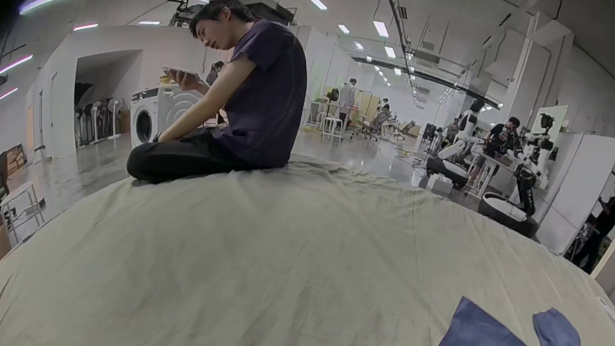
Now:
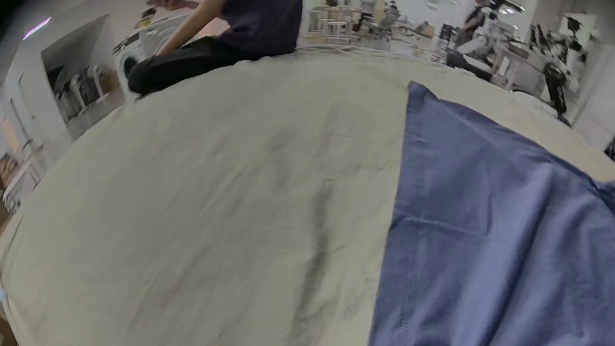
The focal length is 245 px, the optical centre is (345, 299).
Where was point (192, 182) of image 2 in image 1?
out of view
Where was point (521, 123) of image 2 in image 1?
[488, 268]
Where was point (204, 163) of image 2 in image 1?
out of view
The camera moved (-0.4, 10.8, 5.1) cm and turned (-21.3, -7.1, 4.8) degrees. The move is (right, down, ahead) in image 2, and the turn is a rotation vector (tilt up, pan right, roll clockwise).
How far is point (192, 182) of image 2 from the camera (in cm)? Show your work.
Same point in image 1: out of view, so can't triangulate
Depth by eye ≈ 16.9 cm
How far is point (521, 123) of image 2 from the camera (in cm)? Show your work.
Same point in image 1: (488, 268)
Lens distortion: too large to triangulate
Depth by eye ≈ 34.6 cm
